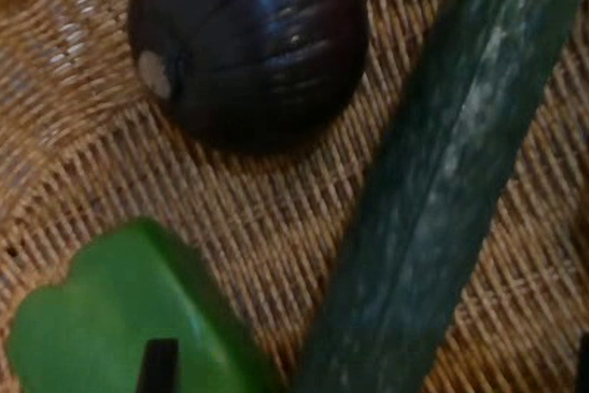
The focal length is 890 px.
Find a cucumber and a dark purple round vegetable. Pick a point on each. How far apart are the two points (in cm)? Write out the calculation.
Cucumber: pixel (474, 91), depth ≈ 25.1 cm
Dark purple round vegetable: pixel (248, 15), depth ≈ 25.2 cm
Difference in the image plane ≈ 6.7 cm
Depth difference = 25.2 - 25.1 = 0.1 cm
Distance = √(difference in the image plane² + depth difference²) = √(6.7² + 0.1²) = 6.7 cm
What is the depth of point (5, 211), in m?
0.34
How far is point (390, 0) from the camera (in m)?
0.32
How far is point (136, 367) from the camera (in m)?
0.25
